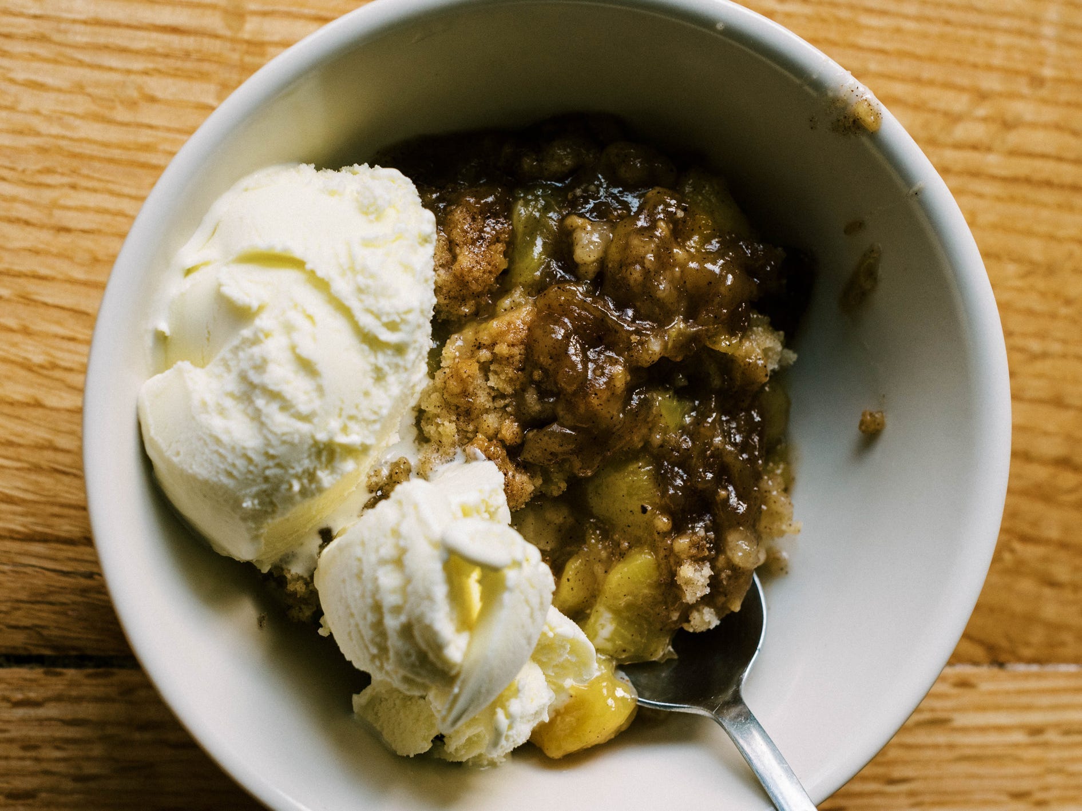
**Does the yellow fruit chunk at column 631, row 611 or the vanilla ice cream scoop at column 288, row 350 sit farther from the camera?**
The yellow fruit chunk.

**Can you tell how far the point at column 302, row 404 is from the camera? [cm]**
18.9 cm.

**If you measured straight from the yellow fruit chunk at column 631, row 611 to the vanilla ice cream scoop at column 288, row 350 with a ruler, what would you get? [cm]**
8.1 cm.

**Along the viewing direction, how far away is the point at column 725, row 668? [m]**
0.227 m.

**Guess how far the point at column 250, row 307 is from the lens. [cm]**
18.8 cm.

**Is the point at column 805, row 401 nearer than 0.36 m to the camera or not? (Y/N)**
Y.

